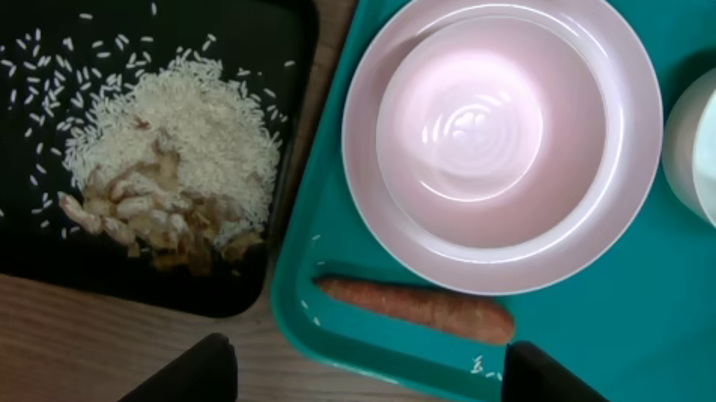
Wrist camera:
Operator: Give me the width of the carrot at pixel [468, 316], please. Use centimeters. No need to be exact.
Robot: 2cm.
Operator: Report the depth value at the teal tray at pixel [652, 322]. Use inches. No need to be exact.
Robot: 13in.
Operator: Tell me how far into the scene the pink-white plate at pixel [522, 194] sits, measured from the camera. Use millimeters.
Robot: 294mm.
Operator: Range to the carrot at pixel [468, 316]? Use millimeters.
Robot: 293mm.
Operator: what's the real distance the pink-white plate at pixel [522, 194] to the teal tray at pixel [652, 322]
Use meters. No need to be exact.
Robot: 0.14m.
